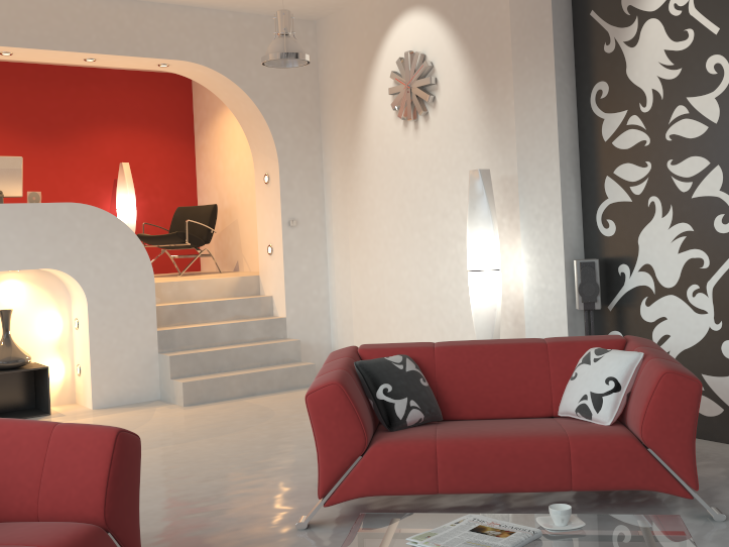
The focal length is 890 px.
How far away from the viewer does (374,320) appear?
8.28 meters

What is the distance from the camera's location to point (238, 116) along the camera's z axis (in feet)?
28.8

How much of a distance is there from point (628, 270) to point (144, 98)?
23.1ft

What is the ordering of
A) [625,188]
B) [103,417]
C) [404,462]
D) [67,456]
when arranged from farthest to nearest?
[103,417], [625,188], [404,462], [67,456]

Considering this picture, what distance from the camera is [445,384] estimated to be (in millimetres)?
4708

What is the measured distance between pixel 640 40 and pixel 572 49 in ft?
1.83

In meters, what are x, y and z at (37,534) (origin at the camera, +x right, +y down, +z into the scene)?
(-1.09, 0.87, 3.02)

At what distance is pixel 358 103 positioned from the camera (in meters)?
8.27

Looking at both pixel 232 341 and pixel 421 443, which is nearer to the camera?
pixel 421 443

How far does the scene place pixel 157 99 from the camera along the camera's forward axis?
11.0 metres

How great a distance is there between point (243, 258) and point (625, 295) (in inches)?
215

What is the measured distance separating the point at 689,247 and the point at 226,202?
20.9 ft

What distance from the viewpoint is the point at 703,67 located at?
5301mm

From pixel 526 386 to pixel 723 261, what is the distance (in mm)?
1573

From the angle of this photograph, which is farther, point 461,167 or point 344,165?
point 344,165

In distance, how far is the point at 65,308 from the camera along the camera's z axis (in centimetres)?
786

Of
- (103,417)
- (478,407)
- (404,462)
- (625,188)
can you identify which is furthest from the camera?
(103,417)

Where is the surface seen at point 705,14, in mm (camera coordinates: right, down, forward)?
(2033, -1543, 5266)

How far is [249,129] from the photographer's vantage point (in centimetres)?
878

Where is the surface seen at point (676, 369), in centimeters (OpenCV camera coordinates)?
(139, 43, 402)

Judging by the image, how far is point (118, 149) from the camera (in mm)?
10717

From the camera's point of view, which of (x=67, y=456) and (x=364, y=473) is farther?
(x=364, y=473)

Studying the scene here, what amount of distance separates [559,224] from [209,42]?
12.7ft
